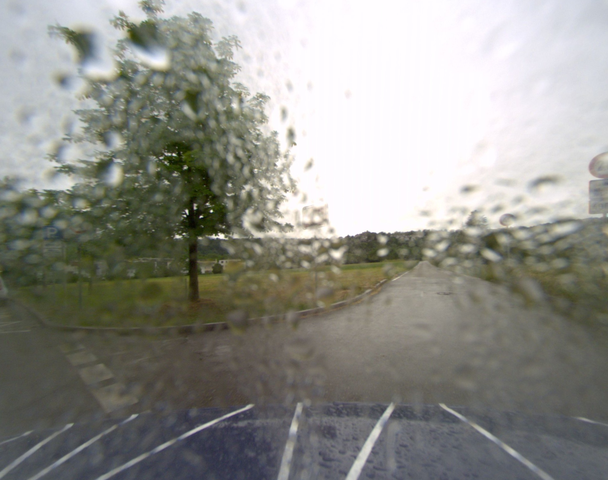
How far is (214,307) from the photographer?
8535 mm

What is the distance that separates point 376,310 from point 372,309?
0.46ft

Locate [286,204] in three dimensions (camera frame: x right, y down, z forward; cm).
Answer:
(-66, -129, 1025)

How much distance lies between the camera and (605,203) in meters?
6.43

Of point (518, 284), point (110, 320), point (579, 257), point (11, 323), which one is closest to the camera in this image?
point (110, 320)

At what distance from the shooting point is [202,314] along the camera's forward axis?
769 cm

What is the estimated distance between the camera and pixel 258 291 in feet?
41.5

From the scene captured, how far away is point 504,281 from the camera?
1162cm

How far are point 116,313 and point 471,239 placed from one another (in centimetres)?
7908

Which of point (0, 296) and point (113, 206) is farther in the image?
point (0, 296)

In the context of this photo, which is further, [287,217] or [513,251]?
[513,251]

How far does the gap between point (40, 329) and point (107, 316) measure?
1481mm

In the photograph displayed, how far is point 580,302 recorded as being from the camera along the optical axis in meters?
6.28

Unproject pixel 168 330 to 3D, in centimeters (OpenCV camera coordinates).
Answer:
(-318, 211, 627)

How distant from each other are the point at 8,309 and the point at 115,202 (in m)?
11.1

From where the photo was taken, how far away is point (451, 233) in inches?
2957

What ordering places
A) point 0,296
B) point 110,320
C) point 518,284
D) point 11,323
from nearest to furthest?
point 110,320 → point 11,323 → point 518,284 → point 0,296

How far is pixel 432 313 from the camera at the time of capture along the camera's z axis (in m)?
6.23

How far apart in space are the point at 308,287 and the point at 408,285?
5160 millimetres

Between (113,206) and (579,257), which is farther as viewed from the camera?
(579,257)

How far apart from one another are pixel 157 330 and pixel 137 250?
85.4 inches

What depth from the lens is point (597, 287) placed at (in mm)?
5824

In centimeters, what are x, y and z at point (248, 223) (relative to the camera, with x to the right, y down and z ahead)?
(-144, -40, 709)
